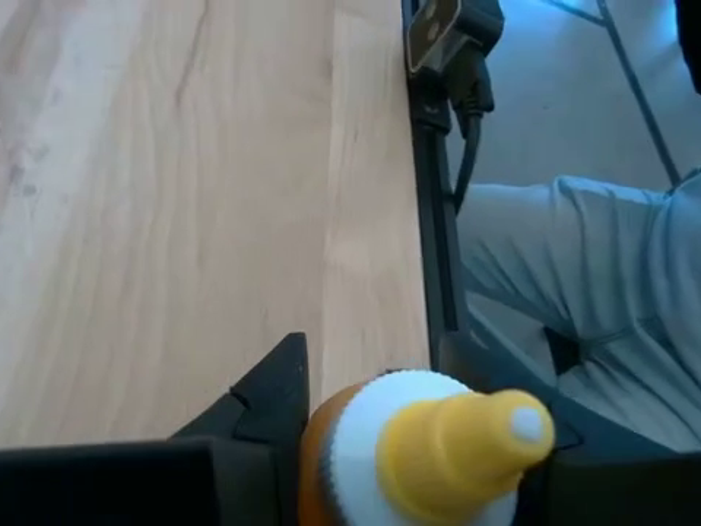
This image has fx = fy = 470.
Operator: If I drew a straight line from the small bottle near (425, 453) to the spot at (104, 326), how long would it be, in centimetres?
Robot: Roughly 12.7 centimetres
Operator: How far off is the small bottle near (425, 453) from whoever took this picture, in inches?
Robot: Roughly 2.3 inches
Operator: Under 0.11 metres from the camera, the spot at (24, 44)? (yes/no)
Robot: No
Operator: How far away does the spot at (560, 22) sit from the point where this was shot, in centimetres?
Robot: Roughly 237.8 centimetres
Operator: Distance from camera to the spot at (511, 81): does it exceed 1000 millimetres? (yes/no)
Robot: Yes
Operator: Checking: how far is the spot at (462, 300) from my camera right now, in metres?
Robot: Roughly 0.212 metres
